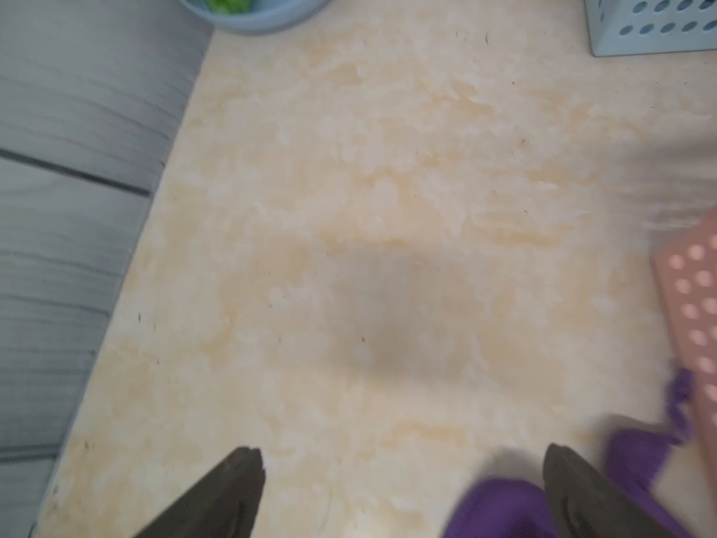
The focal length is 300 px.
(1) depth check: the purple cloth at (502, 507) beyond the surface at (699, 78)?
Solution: Nope.
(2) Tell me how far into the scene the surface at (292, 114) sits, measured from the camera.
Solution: 28.8 centimeters.
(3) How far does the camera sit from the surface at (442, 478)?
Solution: 18.1 centimeters.
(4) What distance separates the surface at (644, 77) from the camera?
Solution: 22.9 centimeters.
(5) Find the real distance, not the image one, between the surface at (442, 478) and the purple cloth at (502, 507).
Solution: 3.6 centimeters.
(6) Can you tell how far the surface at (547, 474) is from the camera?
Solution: 8.3 centimeters.
